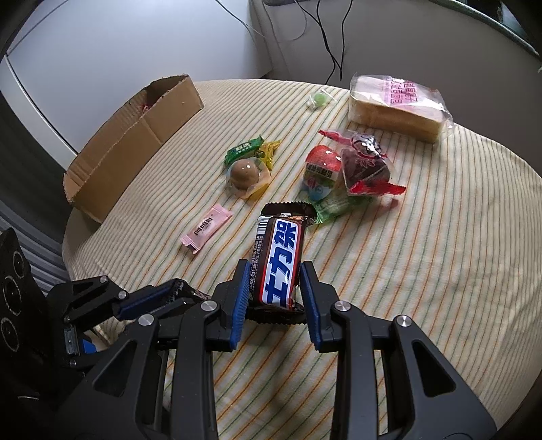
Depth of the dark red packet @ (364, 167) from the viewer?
Roughly 5 in.
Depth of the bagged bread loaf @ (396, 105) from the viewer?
Roughly 6 in.
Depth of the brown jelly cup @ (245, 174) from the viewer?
Roughly 7 in.
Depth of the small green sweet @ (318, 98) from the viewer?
Roughly 9 in.
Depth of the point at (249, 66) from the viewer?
Roughly 21 in.
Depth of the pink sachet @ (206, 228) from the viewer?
Roughly 7 in.
